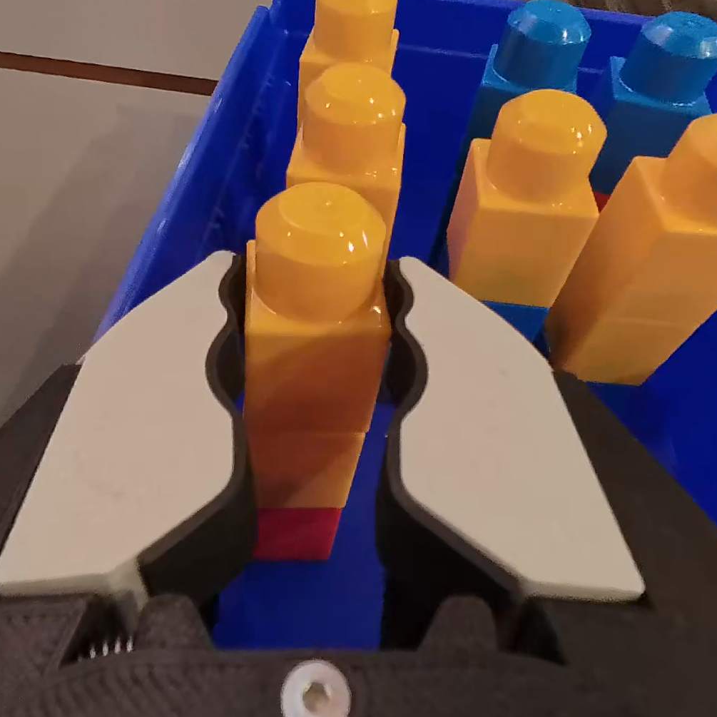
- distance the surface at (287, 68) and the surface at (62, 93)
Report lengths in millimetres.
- About 178 millimetres
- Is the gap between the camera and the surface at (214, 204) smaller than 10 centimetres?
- No
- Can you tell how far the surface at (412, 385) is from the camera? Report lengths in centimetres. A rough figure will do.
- About 10 centimetres
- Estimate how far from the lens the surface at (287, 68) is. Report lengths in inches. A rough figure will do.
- About 11 inches
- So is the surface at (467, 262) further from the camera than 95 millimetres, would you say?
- Yes
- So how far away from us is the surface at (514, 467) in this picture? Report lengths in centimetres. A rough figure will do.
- About 8 centimetres
